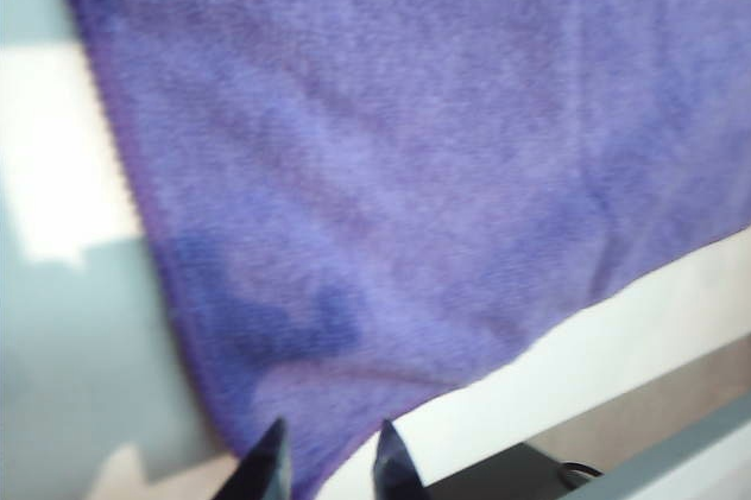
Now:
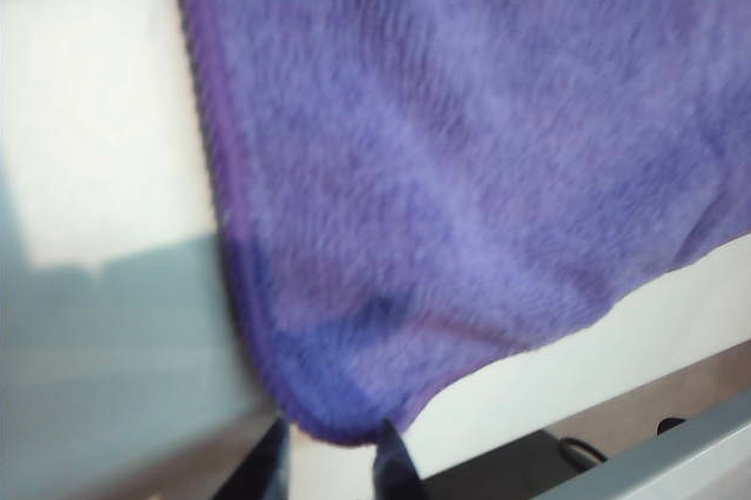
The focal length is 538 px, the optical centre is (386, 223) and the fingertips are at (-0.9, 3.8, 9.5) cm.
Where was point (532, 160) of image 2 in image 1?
[433, 233]
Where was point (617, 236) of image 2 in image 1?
[518, 286]
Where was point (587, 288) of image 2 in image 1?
[502, 330]
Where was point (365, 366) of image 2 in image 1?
[310, 414]
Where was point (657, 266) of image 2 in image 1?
[573, 304]
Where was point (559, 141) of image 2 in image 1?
[454, 216]
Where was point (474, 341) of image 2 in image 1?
[408, 384]
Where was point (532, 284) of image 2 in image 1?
[448, 332]
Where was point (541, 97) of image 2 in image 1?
[429, 186]
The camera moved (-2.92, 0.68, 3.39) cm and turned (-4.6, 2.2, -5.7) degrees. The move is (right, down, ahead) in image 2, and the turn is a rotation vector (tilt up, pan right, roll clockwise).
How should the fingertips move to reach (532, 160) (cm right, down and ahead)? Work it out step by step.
Same point in image 1: (433, 233)
Lens distortion: small
Corrected for the turn = (433, 233) rotated by (4.6, -2.2, 5.7) degrees = (413, 193)
Disparity in x = 413 − 532 = -119 px
Pixels from centre = 413 − 386 = 27 px
Depth = (focal length × move right − pixels from centre × move ahead) / disparity = (538 × (-2.92) − 27 × 3.39) / (-119) = (-1570.96 − 91.53) / (-119) = -1662.49 / (-119) = 14.0 cm
Right of the camera = (x − centre x) × depth / focal length = (532 − 386) × 14.0 / 538 = 3.8 cm
Down from the camera = (y − centre y) × depth / focal length = (160 − 223) × 14.0 / 538 = -1.6 cm
Offset = (right, down, depth) − fingertips = (3.8, -1.6, 14.0) − (-0.9, 3.8, 9.5) = (4.7, -5.4, 4.5) cm
Between the fingers? no
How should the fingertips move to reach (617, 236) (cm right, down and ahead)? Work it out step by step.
Same point in image 1: (518, 286)
Lens distortion: small
Corrected for the turn = (518, 286) rotated by (4.6, -2.2, 5.7) degrees = (491, 254)
Disparity in x = 491 − 617 = -126 px
Pixels from centre = 491 − 386 = 105 px
Depth = (focal length × move right − pixels from centre × move ahead) / disparity = (538 × (-2.92) − 105 × 3.39) / (-126) = (-1570.96 − 355.95) / (-126) = -1926.91 / (-126) = 15.3 cm
Right of the camera = (x − centre x) × depth / focal length = (617 − 386) × 15.3 / 538 = 6.6 cm
Down from the camera = (y − centre y) × depth / focal length = (236 − 223) × 15.3 / 538 = 0.4 cm
Offset = (right, down, depth) − fingertips = (6.6, 0.4, 15.3) − (-0.9, 3.8, 9.5) = (7.5, -3.4, 5.8) cm
Between the fingers? no
